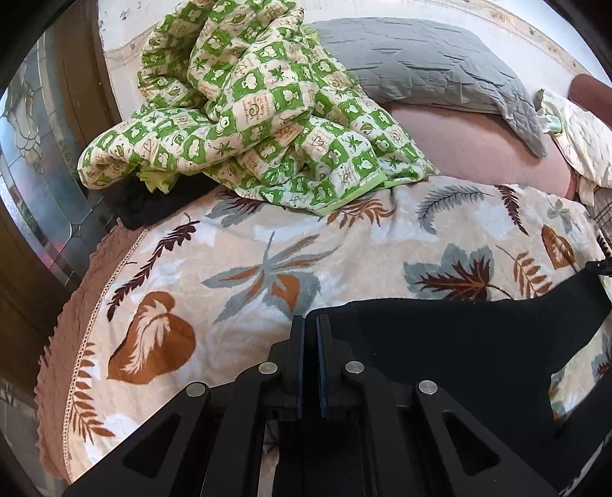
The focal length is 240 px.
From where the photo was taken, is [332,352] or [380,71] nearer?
[332,352]

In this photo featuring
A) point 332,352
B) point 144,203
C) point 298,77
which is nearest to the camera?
point 332,352

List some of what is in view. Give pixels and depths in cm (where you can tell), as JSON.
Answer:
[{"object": "green checked quilt", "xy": [252, 114], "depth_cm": 22.2}, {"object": "leaf-patterned blanket", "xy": [267, 267], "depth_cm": 27.0}, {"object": "grey pillow", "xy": [420, 64]}]

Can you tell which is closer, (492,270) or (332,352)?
(332,352)

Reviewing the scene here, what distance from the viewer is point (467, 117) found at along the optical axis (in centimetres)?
34.4

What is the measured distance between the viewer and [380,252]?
0.896ft

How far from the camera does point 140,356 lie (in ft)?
0.59

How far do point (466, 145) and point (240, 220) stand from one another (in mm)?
476

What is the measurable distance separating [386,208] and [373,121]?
14.4 centimetres

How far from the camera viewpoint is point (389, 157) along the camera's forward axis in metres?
0.36

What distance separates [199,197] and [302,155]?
207 mm

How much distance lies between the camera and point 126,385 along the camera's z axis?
0.508 ft

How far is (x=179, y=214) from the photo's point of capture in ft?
1.20

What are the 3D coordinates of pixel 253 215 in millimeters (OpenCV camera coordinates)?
(-85, -67, 344)

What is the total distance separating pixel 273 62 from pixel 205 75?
0.12 m

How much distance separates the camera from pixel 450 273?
0.836 feet

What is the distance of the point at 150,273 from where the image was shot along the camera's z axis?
0.27 meters

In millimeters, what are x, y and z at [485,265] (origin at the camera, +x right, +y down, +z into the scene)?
(238, 7, 253)
